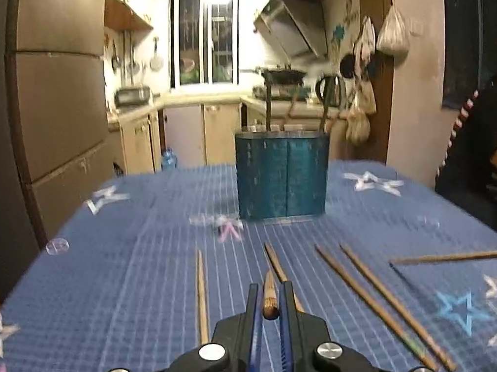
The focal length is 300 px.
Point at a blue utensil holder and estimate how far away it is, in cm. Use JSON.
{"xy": [283, 176], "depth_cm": 45.6}
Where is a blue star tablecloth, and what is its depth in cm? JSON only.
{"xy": [112, 290], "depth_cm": 31.9}
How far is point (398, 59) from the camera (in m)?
1.250
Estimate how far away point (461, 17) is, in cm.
124.7
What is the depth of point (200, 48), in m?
3.015
